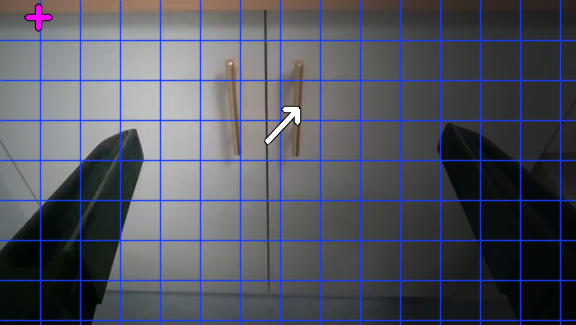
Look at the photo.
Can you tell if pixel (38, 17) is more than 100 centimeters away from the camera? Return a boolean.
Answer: false
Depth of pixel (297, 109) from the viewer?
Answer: Pixel (297, 109) sits about 51.3 centimeters away.
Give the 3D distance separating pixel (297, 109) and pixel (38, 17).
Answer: 31.6 centimeters
